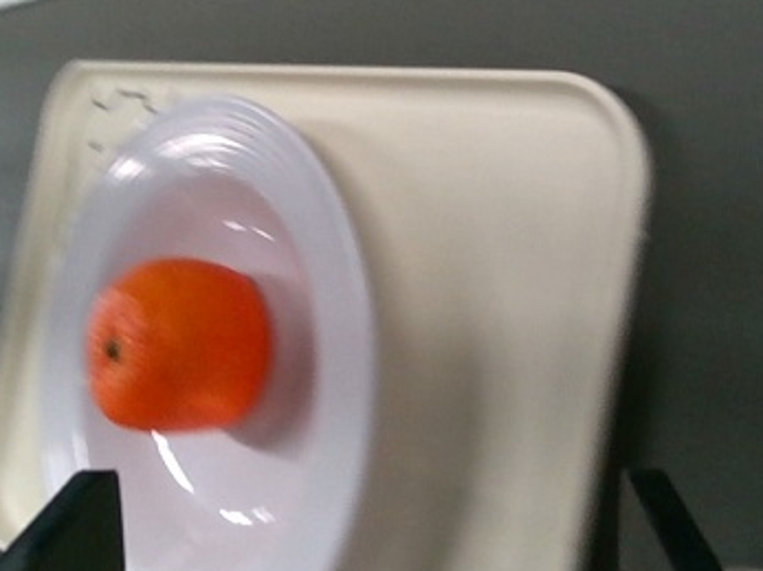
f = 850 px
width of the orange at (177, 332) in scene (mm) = 68
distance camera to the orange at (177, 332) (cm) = 30
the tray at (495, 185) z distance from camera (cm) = 28
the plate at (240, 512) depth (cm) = 35
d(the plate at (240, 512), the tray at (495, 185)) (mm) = 177
